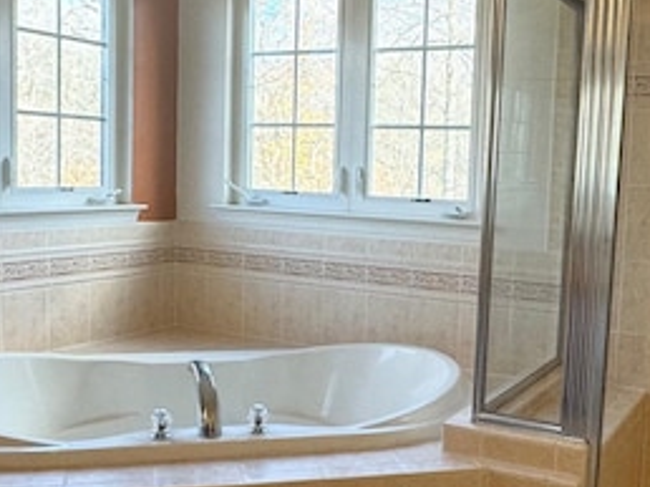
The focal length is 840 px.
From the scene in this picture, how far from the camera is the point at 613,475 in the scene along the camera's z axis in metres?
2.27

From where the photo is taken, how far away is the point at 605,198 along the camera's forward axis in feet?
6.40

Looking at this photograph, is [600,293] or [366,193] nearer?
[600,293]

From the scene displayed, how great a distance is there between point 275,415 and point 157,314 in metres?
0.81

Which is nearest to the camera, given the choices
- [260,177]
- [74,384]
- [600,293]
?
[600,293]

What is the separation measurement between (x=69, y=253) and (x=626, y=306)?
6.61ft

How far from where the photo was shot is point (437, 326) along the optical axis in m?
3.03

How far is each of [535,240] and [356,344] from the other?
1078 mm

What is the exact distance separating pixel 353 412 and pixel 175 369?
2.13 feet

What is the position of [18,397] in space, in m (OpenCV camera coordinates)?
(-0.99, 0.50, 2.83)

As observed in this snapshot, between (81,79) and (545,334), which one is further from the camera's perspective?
(81,79)

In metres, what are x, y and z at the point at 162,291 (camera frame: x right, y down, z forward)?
(-0.67, 0.21, 3.61)

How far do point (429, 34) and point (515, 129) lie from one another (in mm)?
1002

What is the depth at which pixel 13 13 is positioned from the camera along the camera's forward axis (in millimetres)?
2981

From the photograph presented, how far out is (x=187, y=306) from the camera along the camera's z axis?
363 cm

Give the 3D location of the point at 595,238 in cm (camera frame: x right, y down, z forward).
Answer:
(65, -1, 197)

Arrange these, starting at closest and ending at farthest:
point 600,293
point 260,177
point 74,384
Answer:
1. point 600,293
2. point 74,384
3. point 260,177

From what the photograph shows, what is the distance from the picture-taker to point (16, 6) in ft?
9.82

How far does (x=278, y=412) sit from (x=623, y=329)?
126cm

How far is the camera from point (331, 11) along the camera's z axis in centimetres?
328

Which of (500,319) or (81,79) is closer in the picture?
(500,319)

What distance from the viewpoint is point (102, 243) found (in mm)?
3349

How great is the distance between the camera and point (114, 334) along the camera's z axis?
343cm
